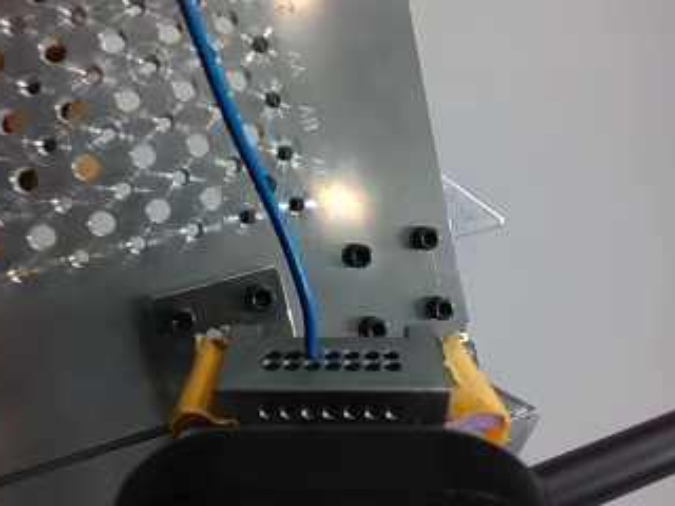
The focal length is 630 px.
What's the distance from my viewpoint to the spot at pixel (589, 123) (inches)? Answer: 12.7
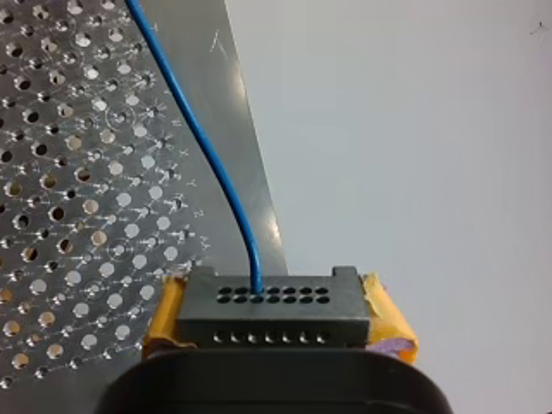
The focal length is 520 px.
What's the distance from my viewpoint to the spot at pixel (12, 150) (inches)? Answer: 12.0
